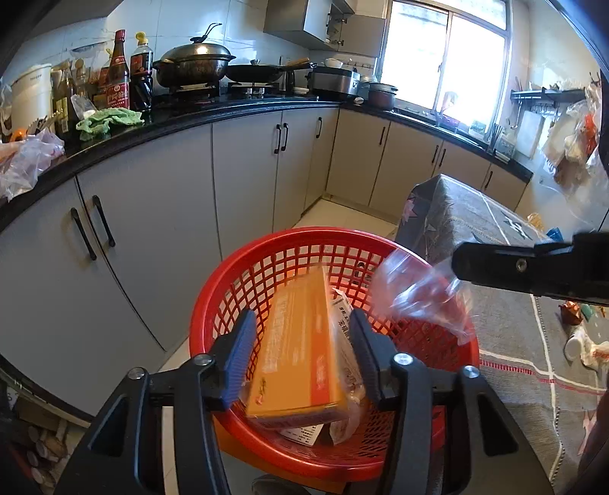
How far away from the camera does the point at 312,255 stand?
230 mm

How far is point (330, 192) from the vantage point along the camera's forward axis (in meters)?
1.774

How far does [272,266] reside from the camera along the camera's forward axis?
0.215m

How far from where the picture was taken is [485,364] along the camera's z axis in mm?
124

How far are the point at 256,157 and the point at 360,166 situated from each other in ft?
3.191

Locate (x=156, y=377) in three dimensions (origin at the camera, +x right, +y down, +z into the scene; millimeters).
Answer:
(-54, 45, 64)

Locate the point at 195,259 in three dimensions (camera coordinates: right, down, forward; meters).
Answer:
(-0.354, 0.021, 0.710)

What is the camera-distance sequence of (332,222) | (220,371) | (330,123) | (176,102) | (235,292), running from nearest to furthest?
1. (220,371)
2. (235,292)
3. (176,102)
4. (330,123)
5. (332,222)

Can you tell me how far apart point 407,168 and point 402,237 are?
969 millimetres

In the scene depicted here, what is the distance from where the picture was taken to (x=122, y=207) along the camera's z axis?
391 mm

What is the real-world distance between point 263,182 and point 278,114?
11.53 inches

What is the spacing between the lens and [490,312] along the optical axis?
0.165 metres

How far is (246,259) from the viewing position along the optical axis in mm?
186

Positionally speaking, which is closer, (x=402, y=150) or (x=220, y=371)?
(x=220, y=371)

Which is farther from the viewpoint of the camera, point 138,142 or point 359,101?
point 359,101

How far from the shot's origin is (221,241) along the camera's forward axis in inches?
32.35

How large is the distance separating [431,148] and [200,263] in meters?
1.468

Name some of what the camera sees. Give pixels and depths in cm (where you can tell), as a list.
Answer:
- orange carton [301, 350]: 10.3 cm
- white bottle [575, 339]
- red mesh basket [267, 259]
- cup [419, 293]
